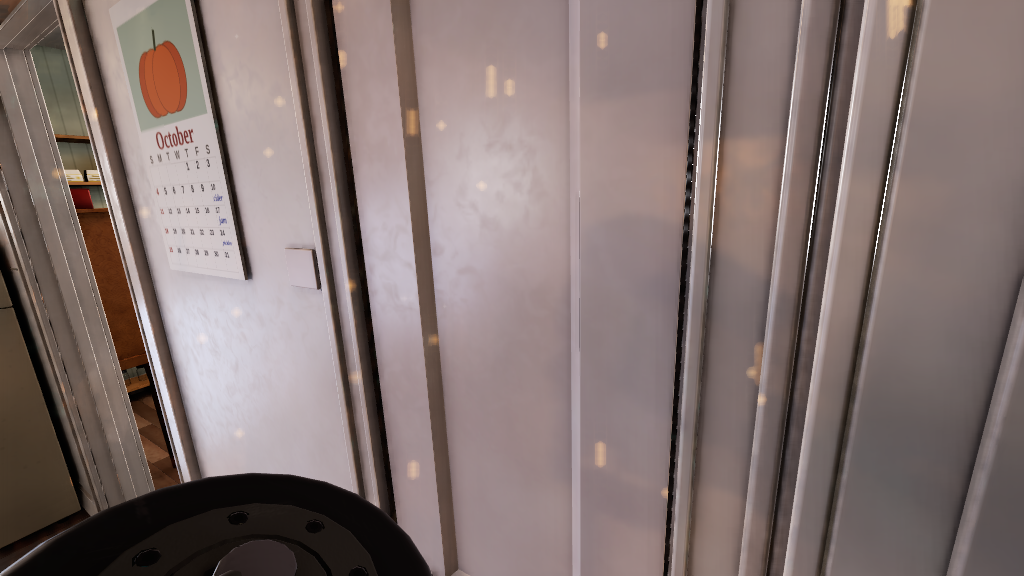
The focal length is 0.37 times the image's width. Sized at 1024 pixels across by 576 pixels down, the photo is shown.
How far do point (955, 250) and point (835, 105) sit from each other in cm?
10.8

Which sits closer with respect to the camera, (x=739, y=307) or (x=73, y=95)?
(x=739, y=307)

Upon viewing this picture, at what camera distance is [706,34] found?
0.275 m

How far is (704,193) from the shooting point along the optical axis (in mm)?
295

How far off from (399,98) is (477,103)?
0.318 feet

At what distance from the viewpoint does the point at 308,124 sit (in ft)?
1.663

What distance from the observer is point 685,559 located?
36.9 centimetres

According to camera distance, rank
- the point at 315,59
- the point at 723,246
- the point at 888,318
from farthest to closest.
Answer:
the point at 315,59 → the point at 723,246 → the point at 888,318

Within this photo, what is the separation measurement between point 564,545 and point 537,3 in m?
0.569

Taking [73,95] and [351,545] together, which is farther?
[73,95]

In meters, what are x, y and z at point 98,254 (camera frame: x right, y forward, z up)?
(-2.026, 1.986, 0.164)

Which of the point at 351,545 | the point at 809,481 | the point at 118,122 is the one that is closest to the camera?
the point at 351,545

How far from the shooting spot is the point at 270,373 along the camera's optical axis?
740mm

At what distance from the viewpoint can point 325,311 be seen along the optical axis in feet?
1.863

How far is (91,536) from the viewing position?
0.089 meters

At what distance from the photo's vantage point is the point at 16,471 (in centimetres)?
181.0

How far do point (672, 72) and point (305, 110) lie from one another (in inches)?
16.89

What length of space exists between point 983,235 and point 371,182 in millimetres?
507

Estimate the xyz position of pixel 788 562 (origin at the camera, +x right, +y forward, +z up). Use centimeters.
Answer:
(18.6, 27.3, -18.5)

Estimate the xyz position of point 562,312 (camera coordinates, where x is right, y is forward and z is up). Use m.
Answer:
(0.051, 0.412, -0.025)

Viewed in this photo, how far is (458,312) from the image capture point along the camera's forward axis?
48.5 cm

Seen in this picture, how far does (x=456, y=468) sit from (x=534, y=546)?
0.136m

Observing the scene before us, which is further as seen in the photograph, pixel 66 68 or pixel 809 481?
pixel 66 68
